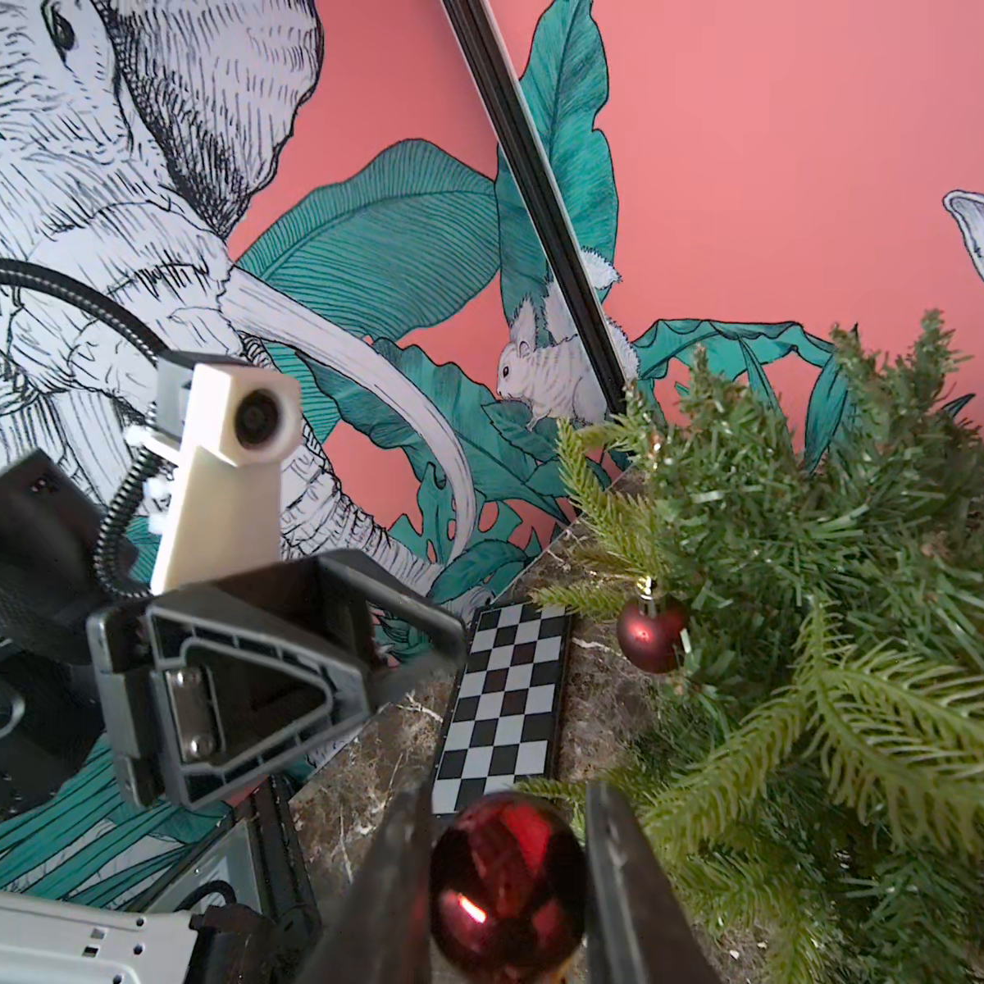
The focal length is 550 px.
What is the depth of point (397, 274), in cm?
66.8
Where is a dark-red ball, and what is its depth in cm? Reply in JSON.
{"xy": [651, 623], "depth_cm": 19.3}
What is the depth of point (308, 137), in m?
0.588
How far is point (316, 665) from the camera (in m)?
0.165
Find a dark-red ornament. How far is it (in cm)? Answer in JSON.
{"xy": [509, 872], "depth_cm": 8.2}
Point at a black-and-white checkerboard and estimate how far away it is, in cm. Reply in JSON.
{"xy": [503, 715], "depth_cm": 59.7}
